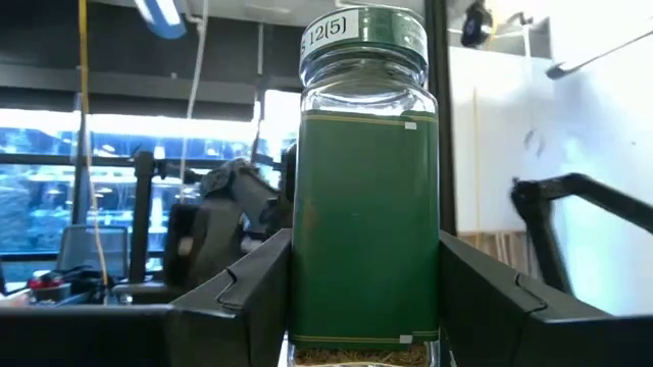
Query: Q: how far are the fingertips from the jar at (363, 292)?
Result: around 1 inch
